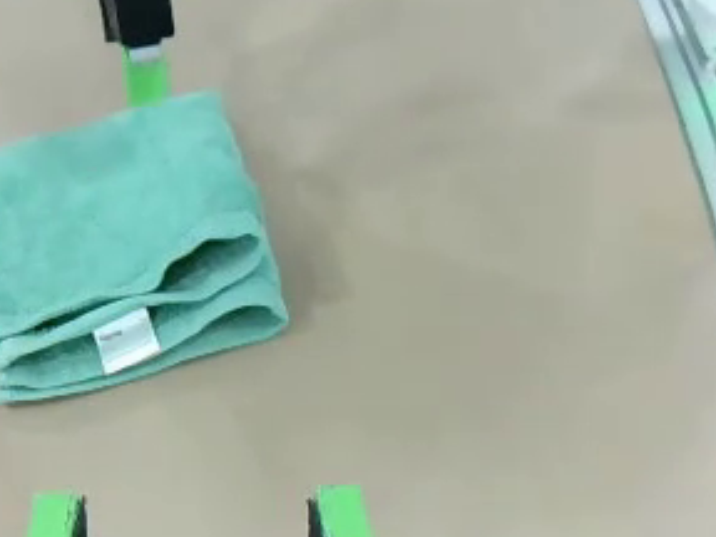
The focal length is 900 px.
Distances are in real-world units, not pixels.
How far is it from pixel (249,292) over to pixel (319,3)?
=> 10.8 inches
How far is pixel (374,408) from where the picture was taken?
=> 17.7 inches
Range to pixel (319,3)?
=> 25.5 inches
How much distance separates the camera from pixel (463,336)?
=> 18.7 inches
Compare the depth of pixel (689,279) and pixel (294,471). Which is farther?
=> pixel (689,279)
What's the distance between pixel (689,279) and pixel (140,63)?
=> 12.8 inches
